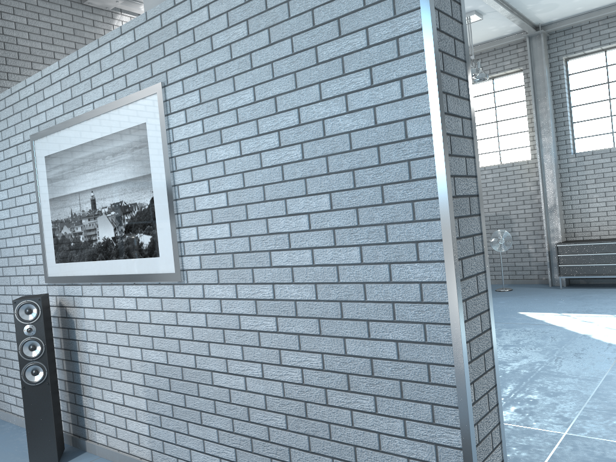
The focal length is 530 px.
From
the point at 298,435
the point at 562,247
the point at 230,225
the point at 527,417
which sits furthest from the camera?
the point at 562,247

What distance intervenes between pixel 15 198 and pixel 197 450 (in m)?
2.35

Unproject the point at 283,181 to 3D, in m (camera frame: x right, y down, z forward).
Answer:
(-0.11, -0.21, 2.25)

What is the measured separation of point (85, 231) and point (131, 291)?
548mm

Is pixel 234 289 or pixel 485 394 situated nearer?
pixel 485 394

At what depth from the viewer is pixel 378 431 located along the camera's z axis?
80.0 inches

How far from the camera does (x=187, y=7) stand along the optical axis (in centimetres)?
254

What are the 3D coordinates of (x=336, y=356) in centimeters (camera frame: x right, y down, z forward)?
(11, 50, 213)

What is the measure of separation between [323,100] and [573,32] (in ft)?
24.9

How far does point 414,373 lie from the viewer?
192 cm

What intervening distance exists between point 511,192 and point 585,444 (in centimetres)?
648

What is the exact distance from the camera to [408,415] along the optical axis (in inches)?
76.6

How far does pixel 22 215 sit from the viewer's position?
3822 mm

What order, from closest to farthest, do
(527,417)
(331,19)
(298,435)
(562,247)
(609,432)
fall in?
(331,19)
(298,435)
(609,432)
(527,417)
(562,247)

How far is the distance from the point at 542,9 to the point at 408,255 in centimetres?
704

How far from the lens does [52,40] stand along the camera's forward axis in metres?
5.39

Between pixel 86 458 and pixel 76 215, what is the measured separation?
5.01 ft

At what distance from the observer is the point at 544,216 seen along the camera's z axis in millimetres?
8235

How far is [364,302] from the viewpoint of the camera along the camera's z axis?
6.67ft

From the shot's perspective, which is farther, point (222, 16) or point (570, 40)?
point (570, 40)

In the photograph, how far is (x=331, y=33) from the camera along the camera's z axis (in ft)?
6.69

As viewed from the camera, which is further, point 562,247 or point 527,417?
point 562,247

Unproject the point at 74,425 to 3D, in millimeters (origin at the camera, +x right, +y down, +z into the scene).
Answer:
(-1560, 1299, 3560)
